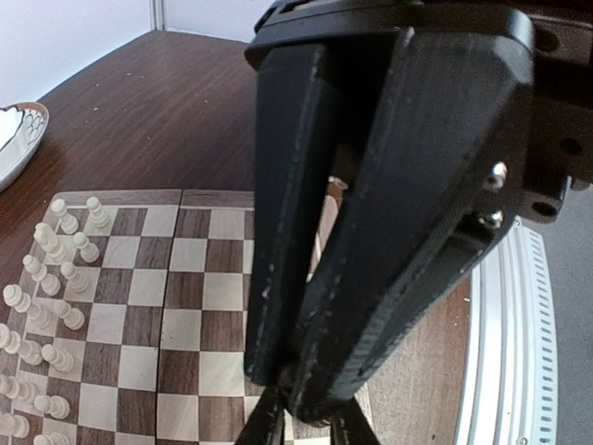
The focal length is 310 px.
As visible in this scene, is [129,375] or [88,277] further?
[88,277]

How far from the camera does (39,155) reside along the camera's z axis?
0.301 m

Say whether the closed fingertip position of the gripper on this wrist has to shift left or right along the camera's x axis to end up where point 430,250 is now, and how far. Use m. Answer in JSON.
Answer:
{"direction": "right", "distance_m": 0.019}

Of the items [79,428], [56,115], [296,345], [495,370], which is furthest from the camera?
[56,115]

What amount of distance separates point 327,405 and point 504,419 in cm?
25.9

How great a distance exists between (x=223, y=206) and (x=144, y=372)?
15.2 cm

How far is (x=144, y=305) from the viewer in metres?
0.202

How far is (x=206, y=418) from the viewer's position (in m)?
0.166

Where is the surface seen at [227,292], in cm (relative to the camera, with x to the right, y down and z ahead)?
(-5.7, 4.4, 22.1)

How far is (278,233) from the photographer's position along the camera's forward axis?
6.2cm

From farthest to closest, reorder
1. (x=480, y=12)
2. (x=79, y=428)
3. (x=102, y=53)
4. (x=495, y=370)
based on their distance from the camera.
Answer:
(x=102, y=53) > (x=495, y=370) > (x=79, y=428) > (x=480, y=12)

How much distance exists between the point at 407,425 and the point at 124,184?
352 mm

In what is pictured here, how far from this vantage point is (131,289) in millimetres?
207

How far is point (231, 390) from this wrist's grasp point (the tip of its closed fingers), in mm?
112

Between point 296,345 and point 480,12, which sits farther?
point 296,345

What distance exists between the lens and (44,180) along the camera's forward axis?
0.280 metres

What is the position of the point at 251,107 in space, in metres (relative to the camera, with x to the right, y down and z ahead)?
(-0.075, -0.174, 0.410)

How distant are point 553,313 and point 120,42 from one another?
0.915 m

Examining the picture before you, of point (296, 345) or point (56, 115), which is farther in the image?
point (56, 115)

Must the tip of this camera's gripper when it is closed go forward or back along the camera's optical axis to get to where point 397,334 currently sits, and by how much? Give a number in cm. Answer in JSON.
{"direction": "back", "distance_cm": 2.2}

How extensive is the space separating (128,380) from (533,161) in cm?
23.7

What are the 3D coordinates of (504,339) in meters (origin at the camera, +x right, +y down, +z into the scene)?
(0.198, 0.107, 0.254)

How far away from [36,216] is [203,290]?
0.740 feet

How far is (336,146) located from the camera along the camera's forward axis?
0.216 ft

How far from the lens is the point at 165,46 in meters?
0.517

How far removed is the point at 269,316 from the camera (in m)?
0.065

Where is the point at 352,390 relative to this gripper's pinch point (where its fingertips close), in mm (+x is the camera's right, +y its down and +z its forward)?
(10, -15, -25)
